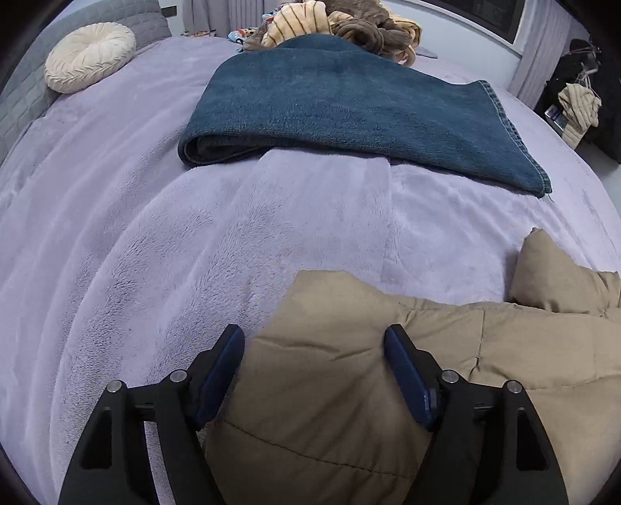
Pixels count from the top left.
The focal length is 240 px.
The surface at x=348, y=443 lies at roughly 3.1 inches from the camera.
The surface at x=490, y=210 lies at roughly 6.7 inches from the camera.
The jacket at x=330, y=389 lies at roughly 3.6 inches from the camera.
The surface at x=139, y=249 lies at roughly 4.5 inches from the camera.
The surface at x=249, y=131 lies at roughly 6.3 inches from the camera.
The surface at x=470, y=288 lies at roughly 5.2 inches from the camera.
